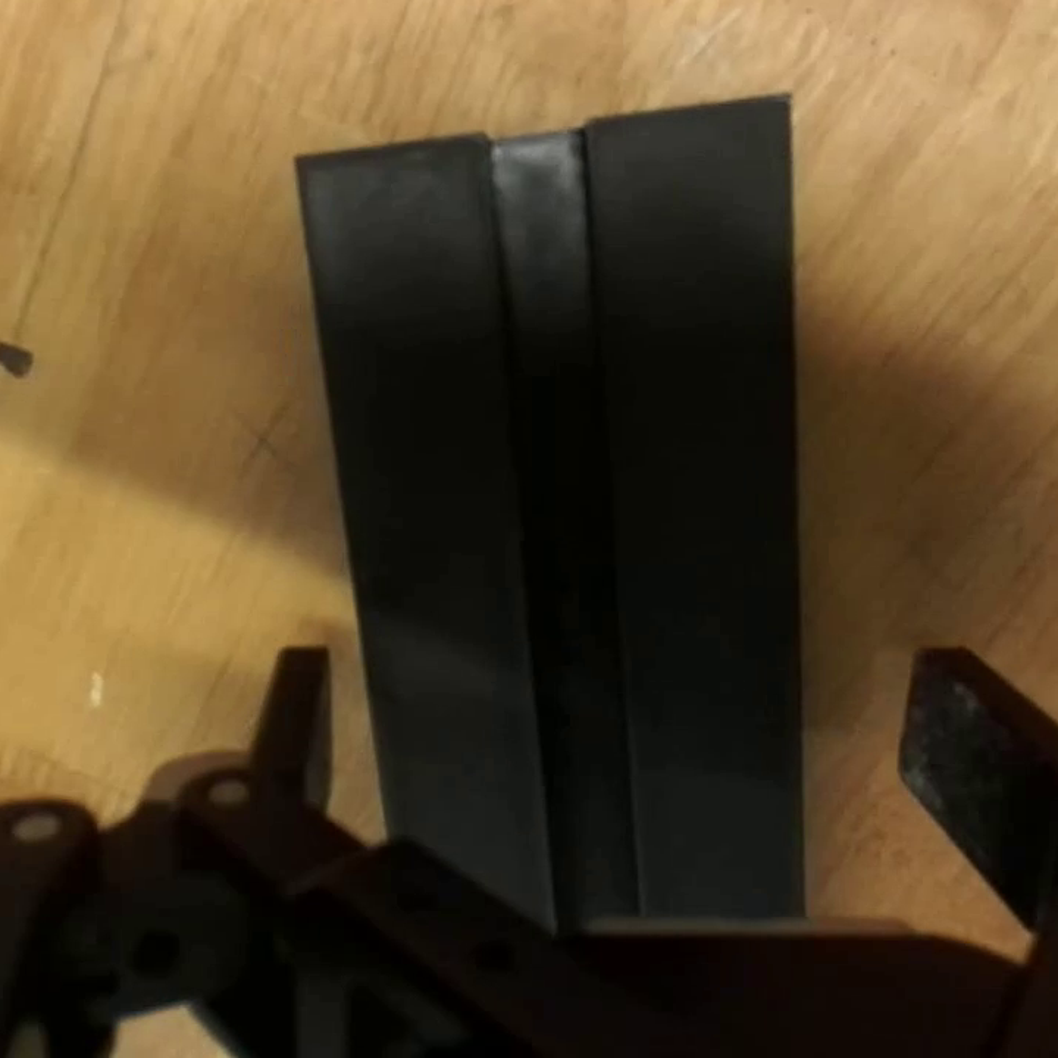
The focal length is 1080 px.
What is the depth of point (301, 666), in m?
0.145
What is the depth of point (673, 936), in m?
0.097
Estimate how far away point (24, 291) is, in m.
0.165
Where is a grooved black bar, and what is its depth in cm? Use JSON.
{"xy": [691, 166], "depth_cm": 13.6}
